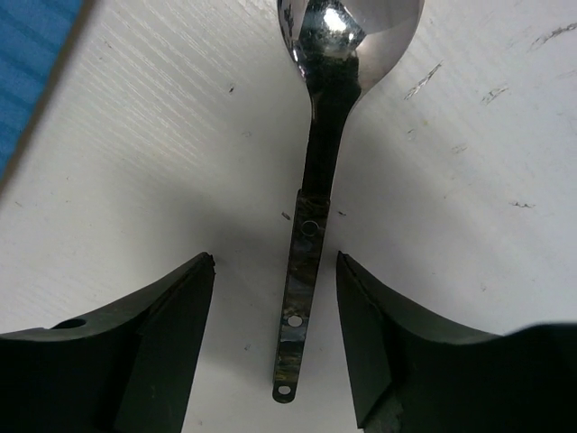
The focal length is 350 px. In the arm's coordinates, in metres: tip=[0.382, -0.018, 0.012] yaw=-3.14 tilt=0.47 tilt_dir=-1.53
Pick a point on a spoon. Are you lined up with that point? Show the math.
Spoon: at (307, 262)
Where the gripper would land: (273, 261)
Offset right in the image ≈ 0.014 m
Offset up in the image ≈ 0.004 m
Image right, in the arm's axes = (cos(yaw), sin(yaw)) = (cos(-3.14), sin(-3.14)) = (-1.000, -0.002)
Image up, in the arm's axes = (-sin(yaw), cos(yaw)) = (0.002, -1.000)
Move = offset right × image right + offset up × image up = 0.014 × (-1.000, -0.002) + 0.004 × (0.002, -1.000) = (-0.014, -0.004) m
Target = tip + move = (0.382, -0.018) + (-0.014, -0.004) = (0.368, -0.022) m
Length of the move = √((-0.014)² + (-0.004)²) = 0.015 m
Lined up (within 0.02 m)? 0.015 < 0.02, so yes
